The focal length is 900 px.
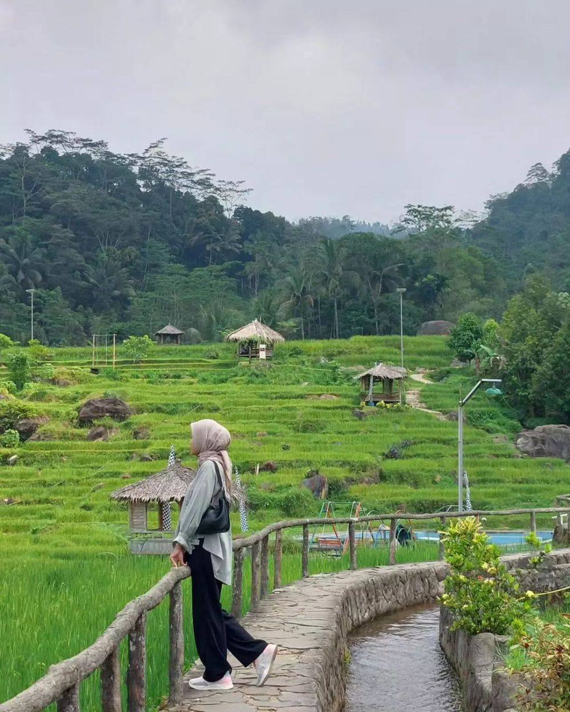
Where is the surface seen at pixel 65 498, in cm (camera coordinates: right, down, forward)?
(-625, 406, 2567)

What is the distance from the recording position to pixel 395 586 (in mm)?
11719

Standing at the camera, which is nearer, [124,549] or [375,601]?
[375,601]

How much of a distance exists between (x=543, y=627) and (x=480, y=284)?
69.8 m

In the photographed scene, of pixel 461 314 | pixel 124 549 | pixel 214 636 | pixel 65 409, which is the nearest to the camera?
pixel 214 636

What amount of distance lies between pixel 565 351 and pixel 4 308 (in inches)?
1797

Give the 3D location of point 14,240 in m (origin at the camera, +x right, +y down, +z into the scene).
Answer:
(-23.32, -9.95, 77.75)

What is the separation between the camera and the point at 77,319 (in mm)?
71312

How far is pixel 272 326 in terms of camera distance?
201ft

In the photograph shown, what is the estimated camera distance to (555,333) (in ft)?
133

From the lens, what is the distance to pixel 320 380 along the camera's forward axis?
46.3m

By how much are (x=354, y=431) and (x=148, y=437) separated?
26.3 ft

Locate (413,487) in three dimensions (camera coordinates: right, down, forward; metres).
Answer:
(4.04, 4.13, 28.36)

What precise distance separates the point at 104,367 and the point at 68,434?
1584cm

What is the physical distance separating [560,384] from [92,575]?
98.3 ft

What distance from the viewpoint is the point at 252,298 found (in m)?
79.6

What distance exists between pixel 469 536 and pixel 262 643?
2.82 m

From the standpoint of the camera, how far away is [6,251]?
76.9m

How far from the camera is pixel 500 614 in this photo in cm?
733

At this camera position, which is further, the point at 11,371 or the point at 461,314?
the point at 461,314

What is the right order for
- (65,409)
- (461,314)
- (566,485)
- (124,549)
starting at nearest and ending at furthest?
1. (124,549)
2. (566,485)
3. (65,409)
4. (461,314)

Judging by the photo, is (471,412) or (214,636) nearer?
(214,636)

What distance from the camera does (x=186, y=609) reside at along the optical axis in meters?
7.93
